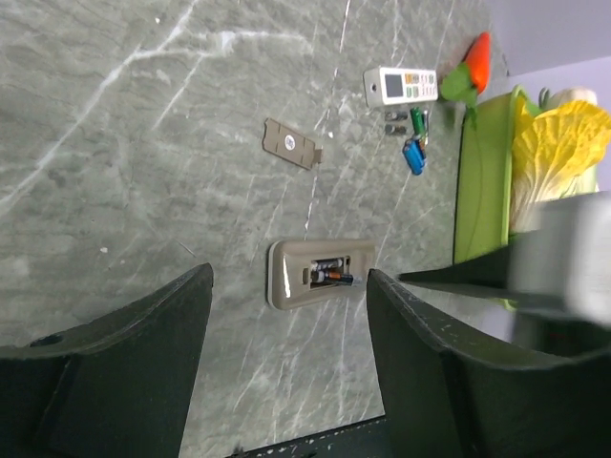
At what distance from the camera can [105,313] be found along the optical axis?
0.185 meters

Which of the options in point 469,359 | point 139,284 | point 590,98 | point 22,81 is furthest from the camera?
point 590,98

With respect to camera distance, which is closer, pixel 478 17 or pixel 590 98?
pixel 590 98

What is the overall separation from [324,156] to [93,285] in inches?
7.86

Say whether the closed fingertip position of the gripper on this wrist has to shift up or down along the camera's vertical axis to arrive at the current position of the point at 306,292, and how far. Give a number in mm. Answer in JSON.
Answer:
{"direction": "down", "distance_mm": 27}

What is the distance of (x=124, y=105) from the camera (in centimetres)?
18.8

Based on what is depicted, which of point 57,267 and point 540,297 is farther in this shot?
point 57,267

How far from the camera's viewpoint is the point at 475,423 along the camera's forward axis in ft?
0.198

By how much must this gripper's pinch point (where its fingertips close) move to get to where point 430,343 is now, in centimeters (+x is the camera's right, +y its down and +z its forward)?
(3.2, 0.6, -7.2)

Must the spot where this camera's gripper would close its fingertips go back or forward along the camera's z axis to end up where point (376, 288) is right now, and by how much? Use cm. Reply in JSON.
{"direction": "back", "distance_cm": 2.0}

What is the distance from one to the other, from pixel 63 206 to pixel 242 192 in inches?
4.25

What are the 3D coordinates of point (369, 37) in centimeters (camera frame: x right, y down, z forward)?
(6.6, -19.4, 37.1)

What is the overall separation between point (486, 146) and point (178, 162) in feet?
1.620

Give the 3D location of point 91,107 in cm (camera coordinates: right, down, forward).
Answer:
(-10.1, -5.9, 17.6)

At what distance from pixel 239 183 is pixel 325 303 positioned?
137 millimetres

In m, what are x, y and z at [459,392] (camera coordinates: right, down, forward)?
(0.026, 0.027, 0.062)

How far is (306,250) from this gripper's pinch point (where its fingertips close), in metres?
0.125

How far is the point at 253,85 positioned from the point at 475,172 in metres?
0.429

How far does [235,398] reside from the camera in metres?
0.252

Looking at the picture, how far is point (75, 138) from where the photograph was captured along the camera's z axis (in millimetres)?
172

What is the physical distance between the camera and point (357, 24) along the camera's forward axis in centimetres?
35.3

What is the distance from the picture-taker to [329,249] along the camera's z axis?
0.974ft

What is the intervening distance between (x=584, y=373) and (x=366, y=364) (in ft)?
1.215

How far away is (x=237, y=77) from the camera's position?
0.800ft

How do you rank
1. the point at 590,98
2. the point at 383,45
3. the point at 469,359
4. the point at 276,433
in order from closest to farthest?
the point at 469,359, the point at 276,433, the point at 383,45, the point at 590,98

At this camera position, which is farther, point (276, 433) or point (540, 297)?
point (276, 433)

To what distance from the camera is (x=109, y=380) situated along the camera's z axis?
7.1 centimetres
